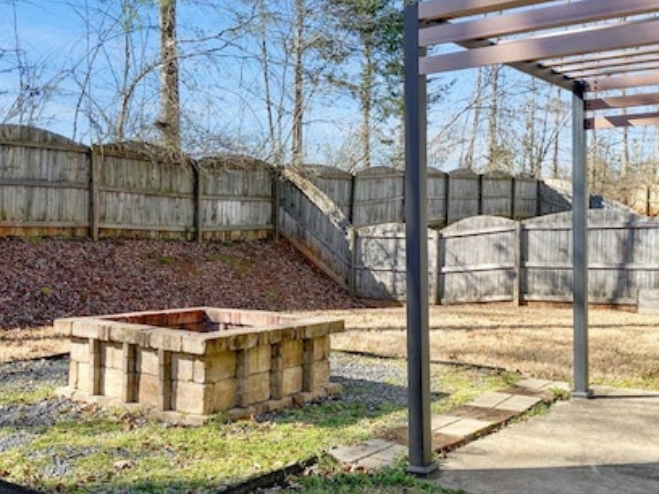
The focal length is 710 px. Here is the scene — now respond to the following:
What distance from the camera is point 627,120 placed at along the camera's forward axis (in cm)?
564

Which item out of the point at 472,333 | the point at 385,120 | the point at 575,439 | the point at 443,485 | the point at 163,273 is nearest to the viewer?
the point at 443,485

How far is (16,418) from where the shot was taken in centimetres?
470

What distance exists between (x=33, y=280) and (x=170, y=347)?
669 cm

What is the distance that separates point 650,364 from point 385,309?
606 centimetres

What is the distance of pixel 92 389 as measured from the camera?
5.13 metres

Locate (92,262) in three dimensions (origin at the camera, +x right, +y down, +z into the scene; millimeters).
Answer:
(-3860, 249, 11589)

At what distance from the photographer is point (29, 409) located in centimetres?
494

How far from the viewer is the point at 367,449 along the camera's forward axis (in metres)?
4.08

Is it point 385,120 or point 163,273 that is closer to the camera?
point 163,273

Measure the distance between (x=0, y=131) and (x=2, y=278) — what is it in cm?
256

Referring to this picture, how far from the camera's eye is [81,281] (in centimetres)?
1091

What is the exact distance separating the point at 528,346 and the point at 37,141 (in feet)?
27.4

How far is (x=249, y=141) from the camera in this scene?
15.1 meters

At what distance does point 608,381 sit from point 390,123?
45.4 ft

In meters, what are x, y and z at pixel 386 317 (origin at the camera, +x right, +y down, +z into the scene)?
(0.91, 1.11, 11.35)

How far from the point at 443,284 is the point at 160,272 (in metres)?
5.22

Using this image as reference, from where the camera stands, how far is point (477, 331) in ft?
31.1

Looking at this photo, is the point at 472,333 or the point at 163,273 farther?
the point at 163,273

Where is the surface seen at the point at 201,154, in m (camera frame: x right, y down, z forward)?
(-2.56, -1.85, 14.16)

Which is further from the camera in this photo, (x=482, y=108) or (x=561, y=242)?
(x=482, y=108)

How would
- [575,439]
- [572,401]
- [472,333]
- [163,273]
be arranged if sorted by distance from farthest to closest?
[163,273], [472,333], [572,401], [575,439]

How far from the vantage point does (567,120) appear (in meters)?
22.2
